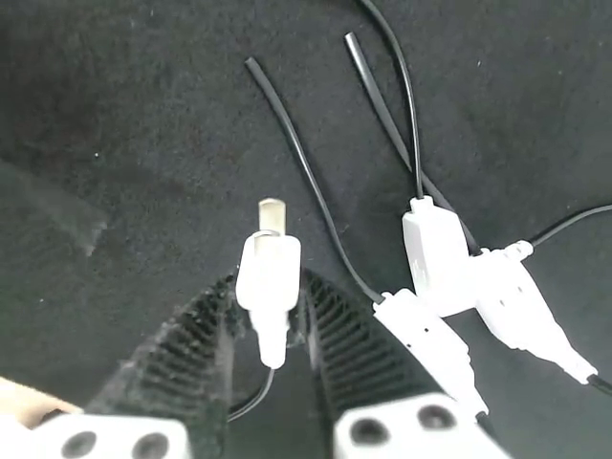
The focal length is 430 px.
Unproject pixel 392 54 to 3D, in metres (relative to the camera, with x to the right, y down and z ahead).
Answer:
(0.040, -0.074, 0.192)

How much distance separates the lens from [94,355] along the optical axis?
206mm

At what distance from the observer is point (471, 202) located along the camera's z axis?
0.726 ft

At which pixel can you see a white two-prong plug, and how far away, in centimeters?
[269,273], 12.0 centimeters

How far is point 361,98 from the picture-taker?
0.195 m

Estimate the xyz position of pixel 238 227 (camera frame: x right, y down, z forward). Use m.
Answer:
(-0.029, 0.002, 0.201)

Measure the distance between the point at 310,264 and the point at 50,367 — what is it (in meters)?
0.131

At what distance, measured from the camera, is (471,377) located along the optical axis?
0.212 m

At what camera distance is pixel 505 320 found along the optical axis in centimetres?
22.3

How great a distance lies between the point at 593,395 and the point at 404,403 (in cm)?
27.0

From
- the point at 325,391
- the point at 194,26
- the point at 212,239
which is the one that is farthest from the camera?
the point at 212,239

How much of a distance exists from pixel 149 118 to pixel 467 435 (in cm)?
16.1

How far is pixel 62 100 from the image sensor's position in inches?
6.78

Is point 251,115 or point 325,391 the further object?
point 251,115

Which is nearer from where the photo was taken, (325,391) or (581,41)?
(325,391)

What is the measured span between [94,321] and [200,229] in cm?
6.5

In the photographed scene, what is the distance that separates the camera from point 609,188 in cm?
23.5

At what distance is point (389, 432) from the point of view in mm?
74
